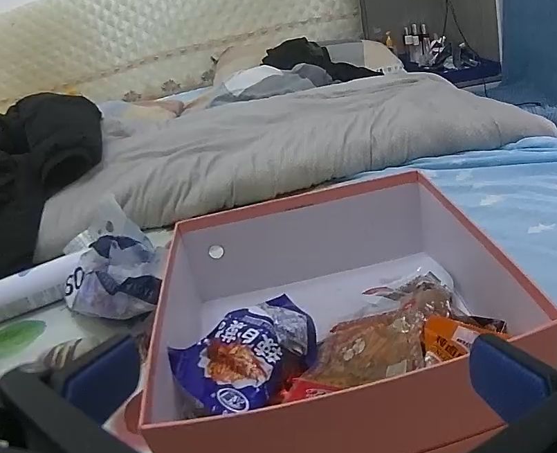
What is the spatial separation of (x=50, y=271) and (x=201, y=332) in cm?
26.2

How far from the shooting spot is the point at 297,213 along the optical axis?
23.90 inches

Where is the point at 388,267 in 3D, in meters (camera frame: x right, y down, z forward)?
(0.136, 0.051, 0.627)

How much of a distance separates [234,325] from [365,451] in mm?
171

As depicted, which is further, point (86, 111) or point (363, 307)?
point (86, 111)

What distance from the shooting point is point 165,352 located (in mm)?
420

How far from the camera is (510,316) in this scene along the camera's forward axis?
403 mm

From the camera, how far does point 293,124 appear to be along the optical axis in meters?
1.013

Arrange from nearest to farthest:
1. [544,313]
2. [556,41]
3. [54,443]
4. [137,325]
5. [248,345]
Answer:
[54,443] → [544,313] → [248,345] → [137,325] → [556,41]

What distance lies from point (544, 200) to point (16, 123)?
101.8 centimetres

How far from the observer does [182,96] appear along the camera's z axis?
70.84 inches

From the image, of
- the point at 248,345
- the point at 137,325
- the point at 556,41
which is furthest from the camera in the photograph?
the point at 556,41

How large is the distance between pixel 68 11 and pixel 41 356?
5.456 ft

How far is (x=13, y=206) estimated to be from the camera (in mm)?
842

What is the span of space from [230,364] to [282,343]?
4.8cm

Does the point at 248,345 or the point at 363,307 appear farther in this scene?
the point at 363,307

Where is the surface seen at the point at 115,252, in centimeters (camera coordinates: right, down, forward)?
(-19.5, 3.1, 59.5)

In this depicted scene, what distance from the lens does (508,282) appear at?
15.53 inches

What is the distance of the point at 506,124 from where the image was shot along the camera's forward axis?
34.53 inches

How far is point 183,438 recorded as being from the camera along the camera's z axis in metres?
0.306

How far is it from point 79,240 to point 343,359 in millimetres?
509

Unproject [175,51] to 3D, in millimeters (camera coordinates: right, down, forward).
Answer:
(-415, -691, 1932)
